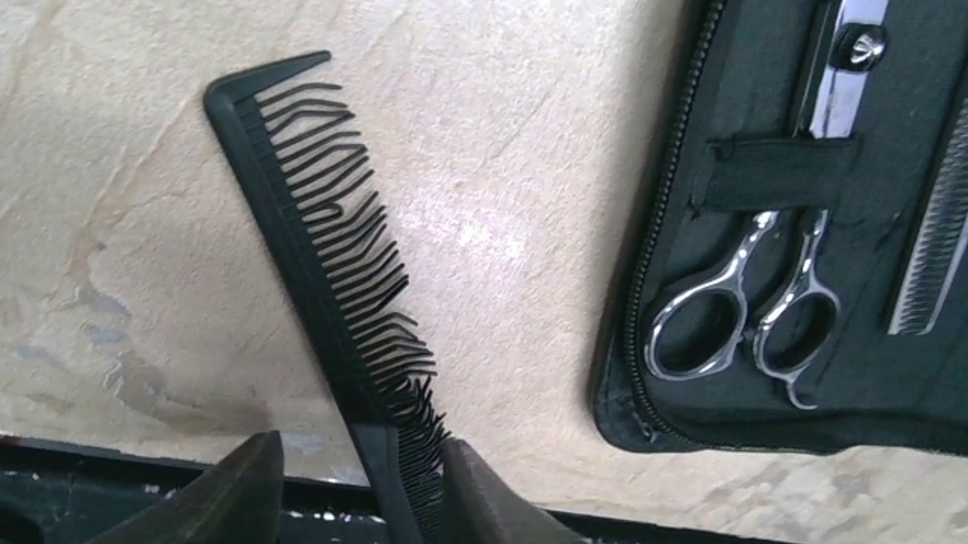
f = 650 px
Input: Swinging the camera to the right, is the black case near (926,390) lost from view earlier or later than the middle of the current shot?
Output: Later.
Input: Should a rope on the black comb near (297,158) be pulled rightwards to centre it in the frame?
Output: Yes.
